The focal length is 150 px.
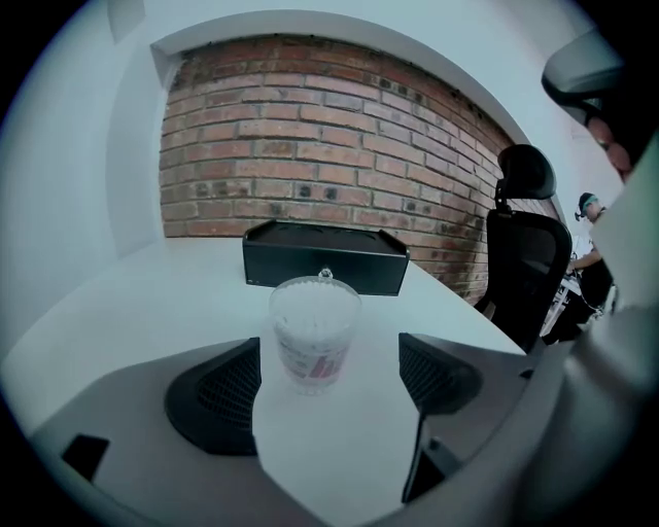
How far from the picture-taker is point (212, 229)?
416mm

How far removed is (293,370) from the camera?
0.289ft

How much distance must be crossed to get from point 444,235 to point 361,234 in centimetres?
48.7

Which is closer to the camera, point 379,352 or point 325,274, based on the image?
point 379,352

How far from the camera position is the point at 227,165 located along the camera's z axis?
357 mm

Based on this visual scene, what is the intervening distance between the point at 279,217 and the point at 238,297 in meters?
0.310

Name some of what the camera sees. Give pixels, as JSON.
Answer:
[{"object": "clear round cotton swab container", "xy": [314, 335]}, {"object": "white table", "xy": [125, 300]}]

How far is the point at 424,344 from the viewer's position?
0.205ft

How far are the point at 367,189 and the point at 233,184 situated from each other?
1.323ft

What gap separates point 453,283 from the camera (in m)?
0.694

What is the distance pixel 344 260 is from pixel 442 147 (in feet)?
2.016

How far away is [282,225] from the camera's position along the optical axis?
0.301 metres

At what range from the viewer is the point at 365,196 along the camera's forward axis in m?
0.461

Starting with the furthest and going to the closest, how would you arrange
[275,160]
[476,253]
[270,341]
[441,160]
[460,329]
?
[476,253], [441,160], [275,160], [460,329], [270,341]

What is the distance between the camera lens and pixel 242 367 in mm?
61

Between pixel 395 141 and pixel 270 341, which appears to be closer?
pixel 270 341

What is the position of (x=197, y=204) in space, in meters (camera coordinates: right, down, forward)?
(-0.415, -0.180, 0.378)

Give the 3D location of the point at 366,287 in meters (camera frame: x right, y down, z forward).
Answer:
(0.053, 0.039, 0.231)
